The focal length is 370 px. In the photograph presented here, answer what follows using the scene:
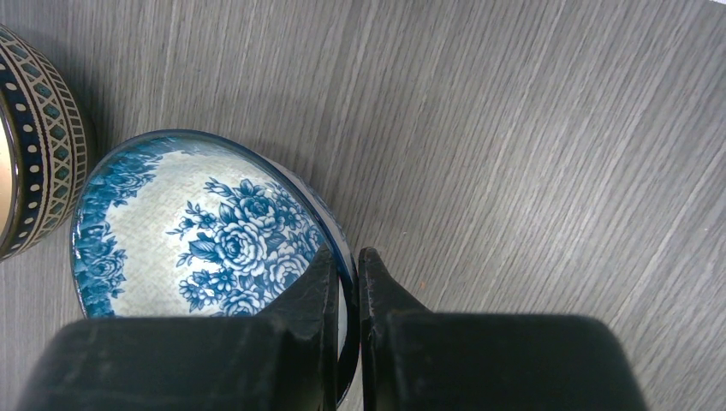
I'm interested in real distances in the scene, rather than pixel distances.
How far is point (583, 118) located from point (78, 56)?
0.23 metres

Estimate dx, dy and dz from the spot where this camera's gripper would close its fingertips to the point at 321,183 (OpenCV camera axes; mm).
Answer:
(-14, -30, 20)

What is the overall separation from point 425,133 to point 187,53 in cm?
11.5

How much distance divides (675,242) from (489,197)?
0.233 feet

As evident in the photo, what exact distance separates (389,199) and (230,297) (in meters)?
0.09

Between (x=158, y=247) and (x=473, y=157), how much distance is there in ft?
0.46

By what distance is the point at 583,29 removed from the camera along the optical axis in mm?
133

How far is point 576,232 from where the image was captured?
0.15 metres

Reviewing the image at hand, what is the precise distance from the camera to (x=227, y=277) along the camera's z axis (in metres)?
0.17

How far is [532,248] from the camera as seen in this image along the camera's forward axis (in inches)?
6.05

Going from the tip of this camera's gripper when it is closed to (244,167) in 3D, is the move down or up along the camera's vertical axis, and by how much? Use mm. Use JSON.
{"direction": "up", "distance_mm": 35}

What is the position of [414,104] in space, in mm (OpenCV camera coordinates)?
(23, -44, 152)

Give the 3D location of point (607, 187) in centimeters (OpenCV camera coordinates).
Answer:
(9.6, -0.9, 14.2)

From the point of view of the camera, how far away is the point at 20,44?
0.472 feet

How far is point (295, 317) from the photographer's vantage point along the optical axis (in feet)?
0.26

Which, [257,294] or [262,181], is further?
[257,294]

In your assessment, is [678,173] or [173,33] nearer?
[678,173]

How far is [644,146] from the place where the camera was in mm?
136

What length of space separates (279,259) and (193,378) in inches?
5.39

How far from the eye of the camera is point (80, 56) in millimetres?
183

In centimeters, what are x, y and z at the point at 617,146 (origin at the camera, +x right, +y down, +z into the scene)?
(9.8, -2.4, 13.8)

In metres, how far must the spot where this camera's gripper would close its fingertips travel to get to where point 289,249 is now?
0.03

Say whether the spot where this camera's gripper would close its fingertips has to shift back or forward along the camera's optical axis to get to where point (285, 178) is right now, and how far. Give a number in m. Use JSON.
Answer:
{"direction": "back", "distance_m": 0.030}

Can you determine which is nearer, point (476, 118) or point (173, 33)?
point (476, 118)

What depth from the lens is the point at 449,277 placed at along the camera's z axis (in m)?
0.17
